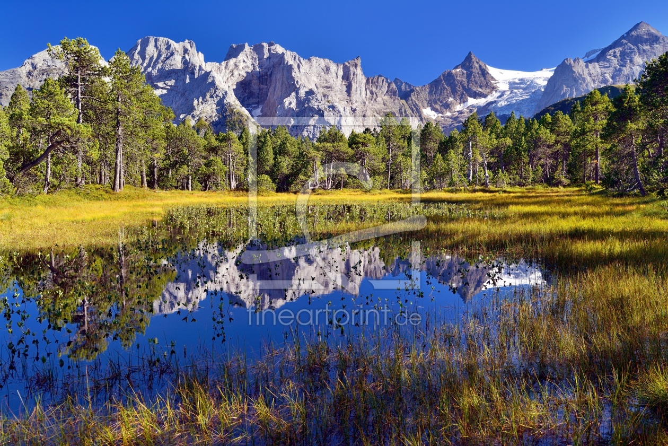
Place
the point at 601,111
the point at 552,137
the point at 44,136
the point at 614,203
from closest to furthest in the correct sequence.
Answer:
1. the point at 614,203
2. the point at 44,136
3. the point at 601,111
4. the point at 552,137

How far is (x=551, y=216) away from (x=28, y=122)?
35.9 metres

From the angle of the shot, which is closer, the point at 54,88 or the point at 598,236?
the point at 598,236

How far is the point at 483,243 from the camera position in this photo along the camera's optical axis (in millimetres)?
14109

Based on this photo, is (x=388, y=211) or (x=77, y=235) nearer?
(x=77, y=235)

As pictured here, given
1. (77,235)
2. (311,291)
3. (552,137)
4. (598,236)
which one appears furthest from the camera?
(552,137)

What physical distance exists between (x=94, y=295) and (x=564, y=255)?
1399 centimetres

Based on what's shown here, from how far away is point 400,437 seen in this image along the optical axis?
10.7 feet

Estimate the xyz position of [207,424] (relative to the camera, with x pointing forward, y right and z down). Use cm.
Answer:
(360, -141, 225)

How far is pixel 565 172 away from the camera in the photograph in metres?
65.9

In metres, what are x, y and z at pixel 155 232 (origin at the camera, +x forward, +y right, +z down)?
(17.45, -9.68, 0.52)

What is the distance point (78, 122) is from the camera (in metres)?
33.1

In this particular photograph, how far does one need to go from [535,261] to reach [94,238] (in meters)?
18.3

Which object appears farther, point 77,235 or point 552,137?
point 552,137

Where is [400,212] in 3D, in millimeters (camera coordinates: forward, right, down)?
(27641, 5656, -863)

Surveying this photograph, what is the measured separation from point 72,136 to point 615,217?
35.6 meters

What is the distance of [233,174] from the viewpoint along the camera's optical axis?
2680 inches

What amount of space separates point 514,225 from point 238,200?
37099 mm

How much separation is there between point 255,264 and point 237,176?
221 feet

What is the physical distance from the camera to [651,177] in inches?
662

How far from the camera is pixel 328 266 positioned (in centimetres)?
1161

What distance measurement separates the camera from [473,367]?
437 centimetres

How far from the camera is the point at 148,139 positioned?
46.2 metres
